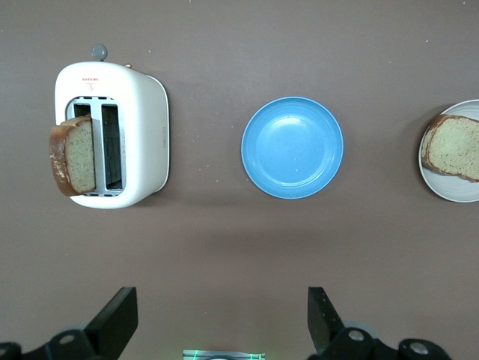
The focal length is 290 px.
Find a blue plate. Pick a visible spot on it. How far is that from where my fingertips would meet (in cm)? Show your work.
Where the fingertips would meet: at (223, 292), depth ≈ 16.4 cm
Blue plate: at (292, 144), depth ≈ 58.1 cm
Ahead = object depth − fingertip depth = 58.1 − 16.4 = 41.7 cm
Right of the fingertips ≈ 11.1 cm
Down from the fingertips ≈ -14.0 cm
Straight-line distance = √(ahead² + right² + down²) = √(41.7² + 11.1² + (-14.0)²) = 45.4 cm
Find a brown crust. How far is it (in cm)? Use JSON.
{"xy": [58, 134], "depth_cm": 36.9}
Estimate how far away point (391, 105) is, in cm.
56.9
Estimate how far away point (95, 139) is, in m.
0.436
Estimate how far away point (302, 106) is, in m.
0.560
